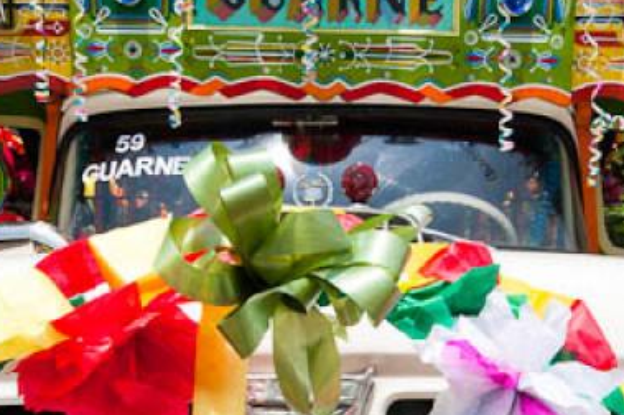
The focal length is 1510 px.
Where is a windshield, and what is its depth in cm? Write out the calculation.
Position in the image: (338, 172)
Opposite edges: (66, 157), (570, 177)
Size in the image = √((570 - 66)² + (177 - 157)²) = 504 px
True size ≈ 139.6 cm
Depth = focal length × true size / size in the image = 1510 × 139.6 / 504 = 418.2 cm
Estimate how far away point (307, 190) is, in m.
4.014
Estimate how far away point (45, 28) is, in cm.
427.0
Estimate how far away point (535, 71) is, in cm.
434.7
